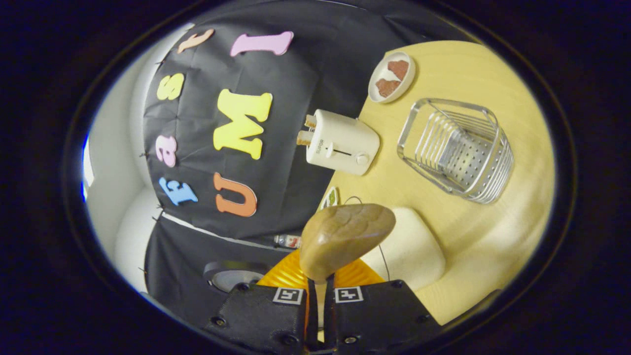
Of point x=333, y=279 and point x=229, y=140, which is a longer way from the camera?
point x=229, y=140
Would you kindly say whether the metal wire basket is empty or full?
It is empty.
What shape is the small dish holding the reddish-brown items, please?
Round.
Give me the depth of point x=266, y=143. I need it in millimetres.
701 mm
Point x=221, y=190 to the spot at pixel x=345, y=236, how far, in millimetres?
961 mm
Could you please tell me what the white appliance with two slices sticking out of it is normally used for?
It is normally used for toasting slices of bread.
